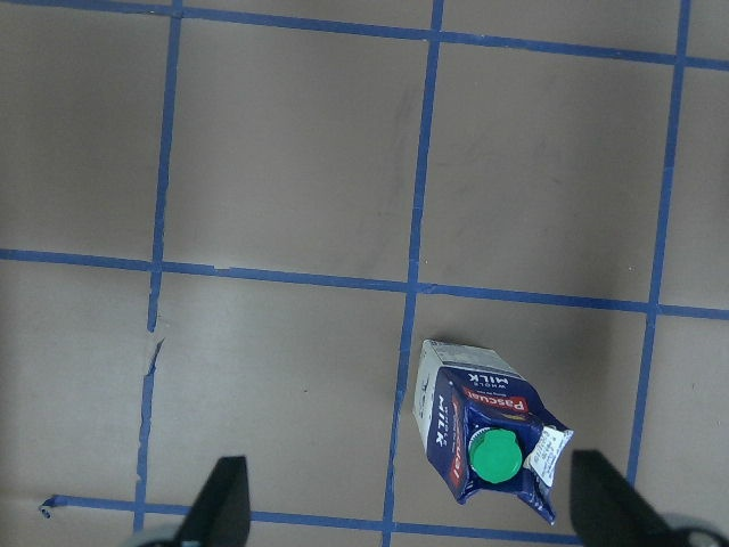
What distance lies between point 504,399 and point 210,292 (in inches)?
11.47

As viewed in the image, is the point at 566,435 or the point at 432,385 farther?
the point at 432,385

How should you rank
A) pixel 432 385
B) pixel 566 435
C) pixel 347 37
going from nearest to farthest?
pixel 566 435
pixel 432 385
pixel 347 37

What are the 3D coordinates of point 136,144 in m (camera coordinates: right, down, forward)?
(-0.222, -0.119, 0.497)

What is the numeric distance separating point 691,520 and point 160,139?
650mm

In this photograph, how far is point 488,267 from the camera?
1.683 ft

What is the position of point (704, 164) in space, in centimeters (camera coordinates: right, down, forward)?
(32.5, -10.3, 51.1)

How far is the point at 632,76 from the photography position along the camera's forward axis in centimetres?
50.4

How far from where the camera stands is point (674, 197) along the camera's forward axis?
0.513m

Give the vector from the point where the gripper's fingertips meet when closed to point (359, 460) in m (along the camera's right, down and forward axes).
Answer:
(-0.023, 0.129, 0.361)

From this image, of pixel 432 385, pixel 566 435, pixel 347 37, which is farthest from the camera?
pixel 347 37

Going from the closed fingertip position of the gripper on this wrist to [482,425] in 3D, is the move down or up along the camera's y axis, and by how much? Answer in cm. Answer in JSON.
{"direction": "down", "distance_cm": 3.8}

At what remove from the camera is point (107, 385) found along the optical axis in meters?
0.510

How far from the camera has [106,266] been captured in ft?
1.651

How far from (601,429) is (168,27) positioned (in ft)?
1.876

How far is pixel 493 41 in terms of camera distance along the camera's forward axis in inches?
19.64

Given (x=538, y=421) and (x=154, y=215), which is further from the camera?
(x=154, y=215)

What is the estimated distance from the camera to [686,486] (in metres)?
0.531

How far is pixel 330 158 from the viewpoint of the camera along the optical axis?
1.649 ft

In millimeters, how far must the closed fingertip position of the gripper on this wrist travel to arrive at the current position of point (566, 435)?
191

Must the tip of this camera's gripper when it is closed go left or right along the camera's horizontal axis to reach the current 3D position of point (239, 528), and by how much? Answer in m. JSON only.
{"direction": "left", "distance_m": 0.045}

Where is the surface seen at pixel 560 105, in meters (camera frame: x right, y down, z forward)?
(0.182, -0.158, 0.504)

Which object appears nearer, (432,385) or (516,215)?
(432,385)

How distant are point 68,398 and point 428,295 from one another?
1.194 ft

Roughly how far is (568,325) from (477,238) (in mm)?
125

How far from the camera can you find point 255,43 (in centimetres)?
49.4

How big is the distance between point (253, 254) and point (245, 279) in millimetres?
25
